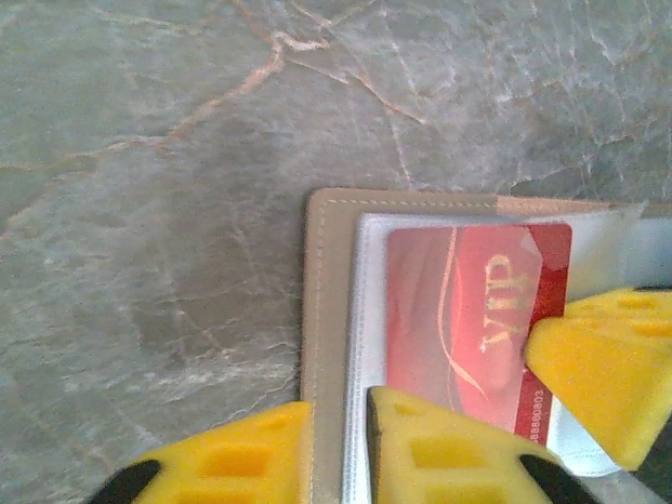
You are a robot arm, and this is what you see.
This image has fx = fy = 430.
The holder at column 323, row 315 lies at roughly 12.6 centimeters from the camera.
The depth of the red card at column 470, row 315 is 12.5 centimeters.
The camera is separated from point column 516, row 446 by 6.6 centimeters.
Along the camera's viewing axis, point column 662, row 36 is 13.6 centimeters out.
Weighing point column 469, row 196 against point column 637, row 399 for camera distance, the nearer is point column 637, row 399.
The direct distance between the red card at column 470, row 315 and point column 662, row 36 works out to 11.0 centimeters.
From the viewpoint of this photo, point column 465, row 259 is 12.2 centimeters away.
